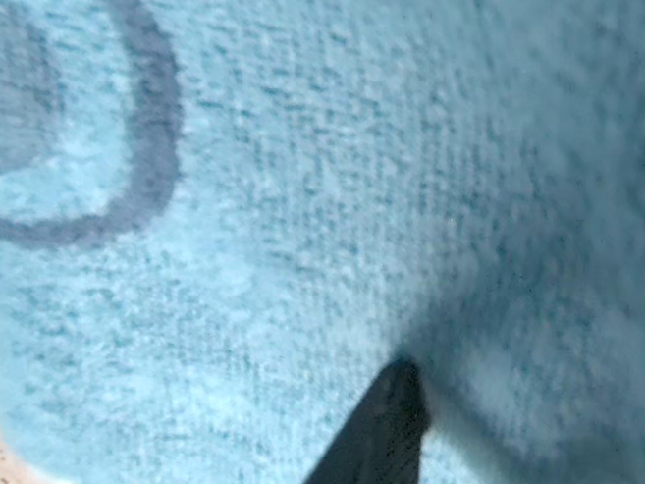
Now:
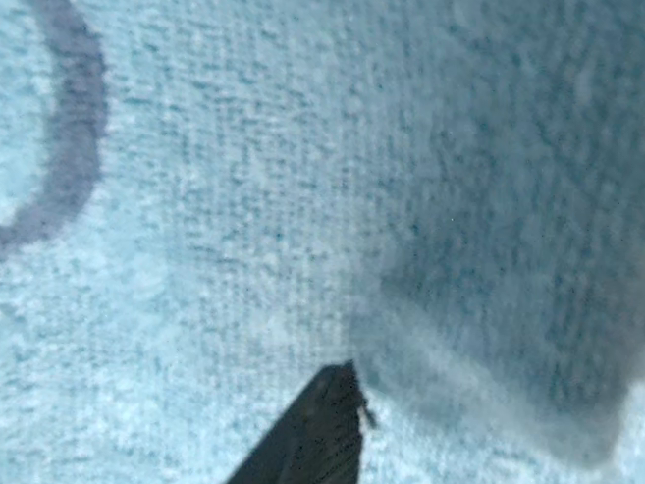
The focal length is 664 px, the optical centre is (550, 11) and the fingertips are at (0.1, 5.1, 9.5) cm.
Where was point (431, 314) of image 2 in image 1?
[513, 352]
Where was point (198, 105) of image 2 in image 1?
[269, 112]
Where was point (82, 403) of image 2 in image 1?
[176, 392]
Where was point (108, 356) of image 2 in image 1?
[196, 355]
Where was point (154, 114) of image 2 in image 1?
[226, 118]
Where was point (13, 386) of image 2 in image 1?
[114, 367]
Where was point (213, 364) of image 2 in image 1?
[306, 359]
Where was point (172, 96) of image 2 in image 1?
[243, 101]
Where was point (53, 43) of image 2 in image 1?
[128, 41]
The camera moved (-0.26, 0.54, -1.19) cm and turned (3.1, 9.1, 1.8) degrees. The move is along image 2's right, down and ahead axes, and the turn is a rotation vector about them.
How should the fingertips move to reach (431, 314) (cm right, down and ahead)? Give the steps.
Same point in image 1: (513, 352)
Lens distortion: small
Without the rotation = (513, 352) rotated by (-3.1, -9.1, -1.8) degrees = (415, 409)
Parallax in y = 409 − 314 = 95 px
Pixels from centre = 409 − 11 = 398 px
Depth = (focal length × move down − pixels from centre × move ahead) ÷ parallax = (664 × 0.54 − 398 × (-1.19)) ÷ 95 = (358.56 − (-473.62)) ÷ 95 = 832.18 ÷ 95 = 8.8 cm
Right of the camera ≈ -1.6 cm
Down from the camera ≈ 3.7 cm
From the fingertips = (right, down, depth) − fingertips = (-1.6, 3.7, 8.8) − (0.1, 5.1, 9.5) = (-1.7, -1.4, -0.7) cm
Between the fingers? maybe
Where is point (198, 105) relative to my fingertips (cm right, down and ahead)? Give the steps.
Same point in image 1: (269, 112)
Lens distortion: small
Without the rotation = (269, 112) rotated by (-3.1, -9.1, -1.8) degrees = (135, 171)
Parallax in y = 171 − 105 = 66 px
Pixels from centre = 171 − 11 = 160 px
Depth = (focal length × move down − pixels from centre × move ahead) ÷ parallax = (664 × 0.54 − 160 × (-1.19)) ÷ 66 = (358.56 − (-190.4)) ÷ 66 = 548.96 ÷ 66 = 8.3 cm
Right of the camera = (x − centre x) × depth ÷ focal length = (198 − 550) × 8.3 ÷ 664 = -4.4 cm
Down from the camera = (y − centre y) × depth ÷ focal length = (105 − 11) × 8.3 ÷ 664 = 1.2 cm
From the fingertips = (right, down, depth) − fingertips = (-4.4, 1.2, 8.3) − (0.1, 5.1, 9.5) = (-4.5, -3.9, -1.2) cm
Between the fingers? no
